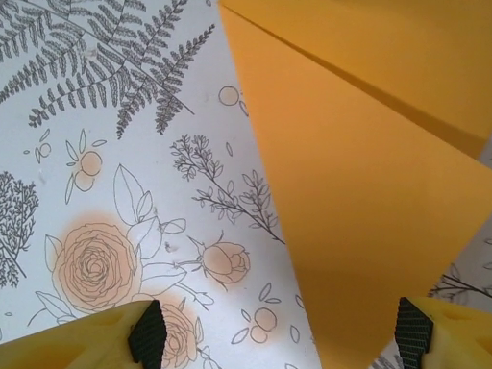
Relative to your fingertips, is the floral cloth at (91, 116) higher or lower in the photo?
higher
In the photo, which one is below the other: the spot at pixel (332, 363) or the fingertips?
the spot at pixel (332, 363)
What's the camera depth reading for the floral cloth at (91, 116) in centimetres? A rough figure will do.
16
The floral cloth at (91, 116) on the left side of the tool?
yes
